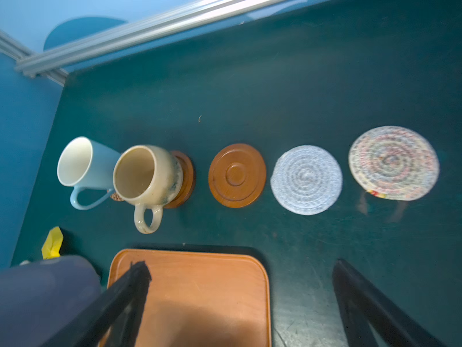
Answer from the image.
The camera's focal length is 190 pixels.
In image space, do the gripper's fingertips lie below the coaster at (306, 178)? yes
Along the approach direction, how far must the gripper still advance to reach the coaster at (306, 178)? about 20.6 cm
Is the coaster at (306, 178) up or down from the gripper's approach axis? down
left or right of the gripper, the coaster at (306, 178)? right
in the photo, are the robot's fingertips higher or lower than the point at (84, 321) higher
